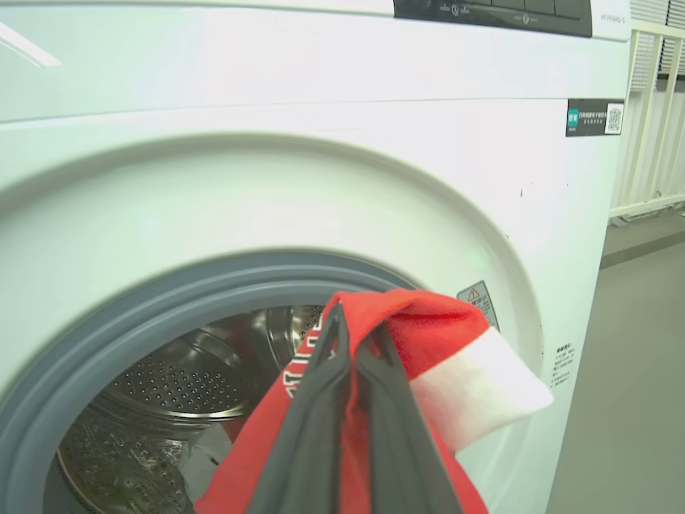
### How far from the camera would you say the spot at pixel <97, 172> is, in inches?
5.5 in.

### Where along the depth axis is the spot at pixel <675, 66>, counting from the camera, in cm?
109.1 cm.

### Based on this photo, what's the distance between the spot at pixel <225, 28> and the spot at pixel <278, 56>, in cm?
2.2 cm.

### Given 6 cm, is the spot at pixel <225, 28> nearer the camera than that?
No.

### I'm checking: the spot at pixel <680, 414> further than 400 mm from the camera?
Yes.

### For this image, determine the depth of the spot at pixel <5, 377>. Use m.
0.156 m.

